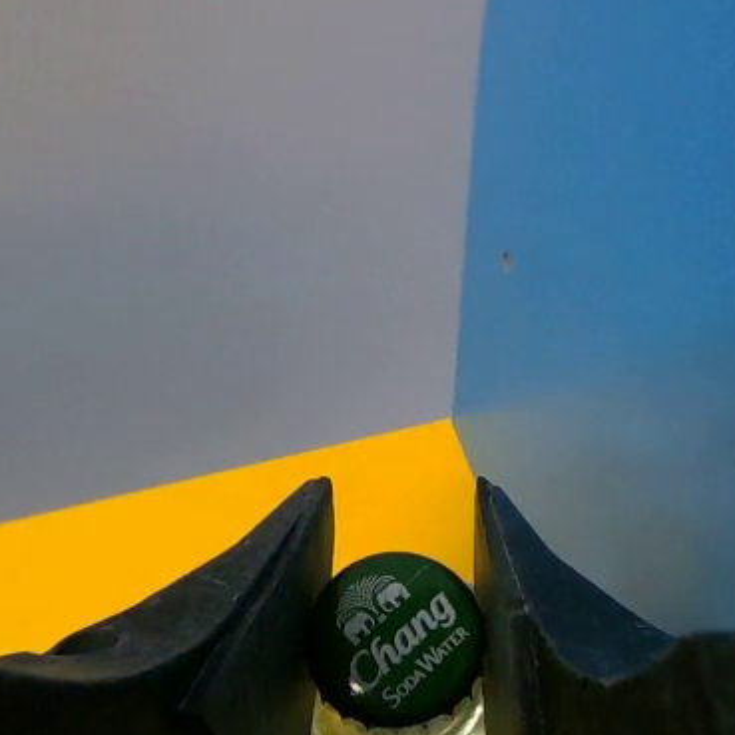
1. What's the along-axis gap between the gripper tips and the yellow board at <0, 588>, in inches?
approx. 2.1 in
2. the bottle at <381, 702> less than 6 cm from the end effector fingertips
yes
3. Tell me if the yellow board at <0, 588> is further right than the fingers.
no
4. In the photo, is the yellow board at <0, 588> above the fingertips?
no
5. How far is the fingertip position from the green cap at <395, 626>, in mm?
approx. 39 mm
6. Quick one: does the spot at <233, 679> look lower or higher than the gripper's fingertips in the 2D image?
lower
